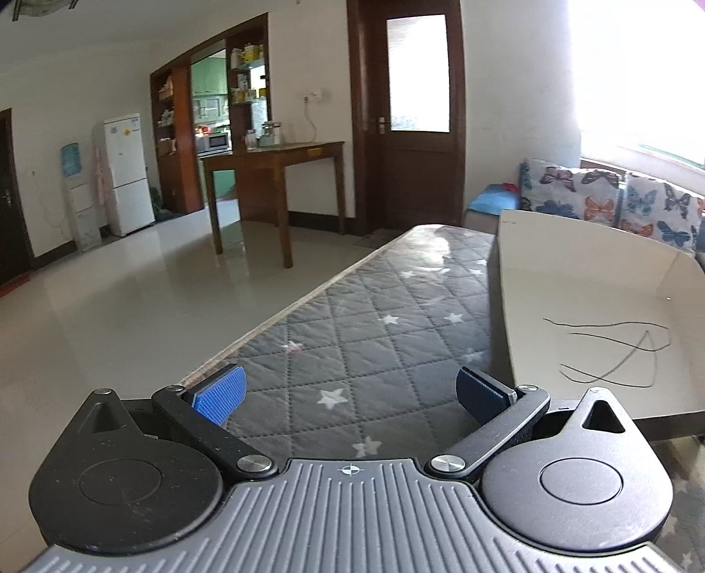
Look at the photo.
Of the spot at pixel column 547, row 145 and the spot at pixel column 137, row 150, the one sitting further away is the spot at pixel column 137, row 150.
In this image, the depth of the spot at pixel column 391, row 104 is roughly 234 centimetres.
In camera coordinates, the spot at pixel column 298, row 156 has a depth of 201 centimetres.
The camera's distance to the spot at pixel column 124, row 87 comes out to 281 centimetres.
